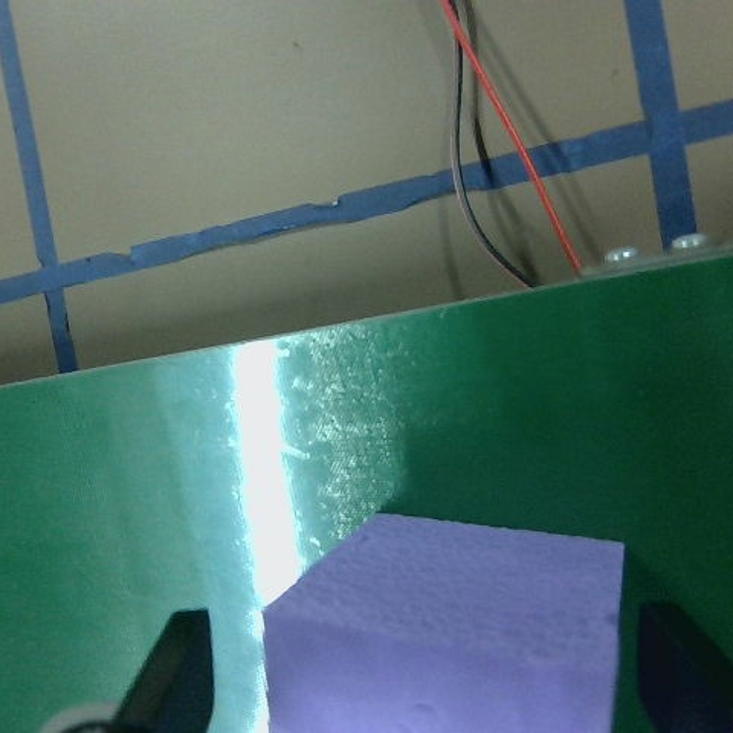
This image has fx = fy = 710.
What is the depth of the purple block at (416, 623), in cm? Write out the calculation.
Real size ≈ 6.5 cm
Edges: (264, 623), (619, 623)
Apparent size = 619 − 264 = 355 px
Depth = focal length × real size ÷ apparent size = 710 × 6.5 ÷ 355 = 13.0 cm
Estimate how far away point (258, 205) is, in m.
0.256
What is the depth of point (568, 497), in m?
0.165
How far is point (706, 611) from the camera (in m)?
0.158
